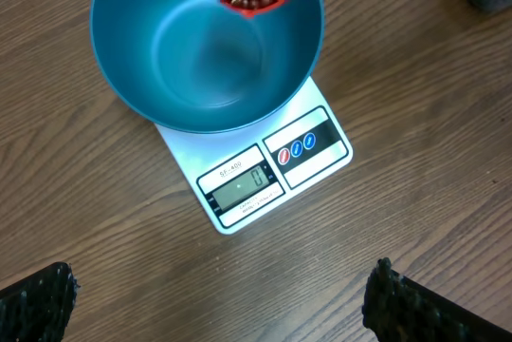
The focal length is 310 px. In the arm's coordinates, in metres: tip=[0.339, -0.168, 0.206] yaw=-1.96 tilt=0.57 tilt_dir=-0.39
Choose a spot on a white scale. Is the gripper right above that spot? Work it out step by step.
White scale: at (252, 165)
Where the gripper would land: (224, 232)
Error right in the image ≈ 0.026 m
Error up in the image ≈ 0.063 m
Image right, in the arm's axes = (cos(yaw), sin(yaw)) = (cos(-1.96), sin(-1.96)) = (-0.379, -0.925)
Image up, in the arm's axes = (-sin(yaw), cos(yaw)) = (0.925, -0.379)
Move = error right × image right + error up × image up = 0.026 × (-0.379, -0.925) + 0.063 × (0.925, -0.379) = (0.048, -0.048) m
Goal = tip + move = (0.339, -0.168) + (0.048, -0.048) = (0.387, -0.216) m
Length of the move = √(0.048² + (-0.048)²) = 0.068 m
Lined up (within 0.02 m)? 0.068 ≥ 0.02, so no
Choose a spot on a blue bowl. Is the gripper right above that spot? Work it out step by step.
Blue bowl: at (206, 67)
Where the gripper would land: (224, 232)
Error right in the image ≈ -0.018 m
Error up in the image ≈ 0.148 m
Image right, in the arm's axes = (cos(yaw), sin(yaw)) = (cos(-1.96), sin(-1.96)) = (-0.379, -0.925)
Image up, in the arm's axes = (-sin(yaw), cos(yaw)) = (0.925, -0.379)
Move = error right × image right + error up × image up = -0.018 × (-0.379, -0.925) + 0.148 × (0.925, -0.379) = (0.144, -0.039) m
Goal = tip + move = (0.339, -0.168) + (0.144, -0.039) = (0.483, -0.207) m
Length of the move = √(0.144² + (-0.039)²) = 0.149 m
Lined up (within 0.02 m)? 0.149 ≥ 0.02, so no
